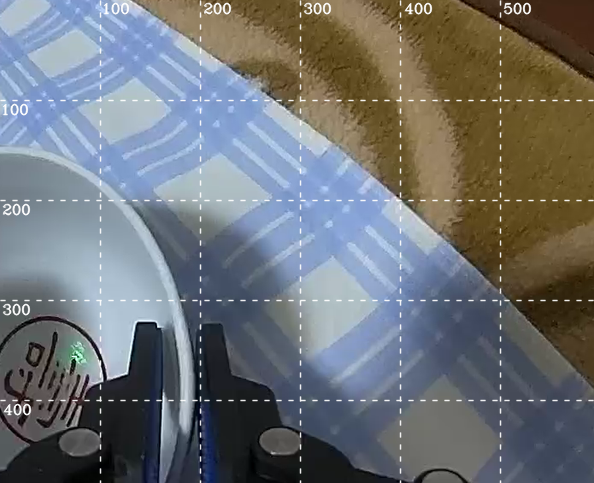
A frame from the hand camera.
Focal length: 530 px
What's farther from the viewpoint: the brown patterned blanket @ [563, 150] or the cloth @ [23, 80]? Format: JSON {"value": "cloth"}
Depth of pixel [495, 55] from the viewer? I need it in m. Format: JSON {"value_m": 0.186}
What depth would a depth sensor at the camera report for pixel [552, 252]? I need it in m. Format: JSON {"value_m": 0.152}
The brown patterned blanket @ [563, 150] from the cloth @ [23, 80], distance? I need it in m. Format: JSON {"value_m": 0.227}
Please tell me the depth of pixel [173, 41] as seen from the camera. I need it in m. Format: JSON {"value_m": 0.209}
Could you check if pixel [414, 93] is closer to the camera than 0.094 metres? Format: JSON {"value": false}
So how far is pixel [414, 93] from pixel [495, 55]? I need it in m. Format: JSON {"value_m": 0.040}
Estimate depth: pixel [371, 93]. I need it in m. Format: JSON {"value_m": 0.186}
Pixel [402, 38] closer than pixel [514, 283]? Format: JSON {"value": false}
